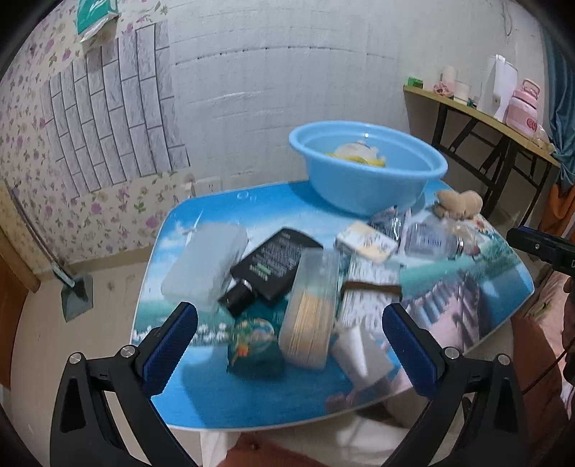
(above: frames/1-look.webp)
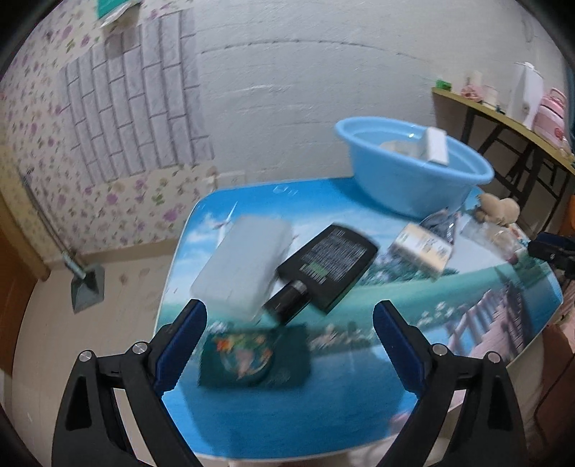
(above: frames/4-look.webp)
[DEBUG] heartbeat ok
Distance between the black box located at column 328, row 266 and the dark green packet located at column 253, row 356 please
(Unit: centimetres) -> ~9.7 centimetres
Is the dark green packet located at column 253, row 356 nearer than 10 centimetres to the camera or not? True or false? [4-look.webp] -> false
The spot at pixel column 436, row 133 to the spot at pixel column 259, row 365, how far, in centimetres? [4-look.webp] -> ~27.7 centimetres
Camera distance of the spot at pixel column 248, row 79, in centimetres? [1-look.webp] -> ~58.1 centimetres
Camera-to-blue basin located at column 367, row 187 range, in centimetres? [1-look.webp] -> ~25.4 centimetres
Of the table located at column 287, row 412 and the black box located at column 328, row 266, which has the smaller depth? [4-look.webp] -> the table
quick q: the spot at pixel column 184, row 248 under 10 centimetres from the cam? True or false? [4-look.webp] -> false
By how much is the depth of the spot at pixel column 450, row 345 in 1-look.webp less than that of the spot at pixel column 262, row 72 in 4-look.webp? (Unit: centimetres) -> 39.0 centimetres
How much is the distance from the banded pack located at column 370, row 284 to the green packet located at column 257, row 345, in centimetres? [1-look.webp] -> ~11.0 centimetres
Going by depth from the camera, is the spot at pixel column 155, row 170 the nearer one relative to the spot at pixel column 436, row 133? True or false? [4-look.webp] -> false
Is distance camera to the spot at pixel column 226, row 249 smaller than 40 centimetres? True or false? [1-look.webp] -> true
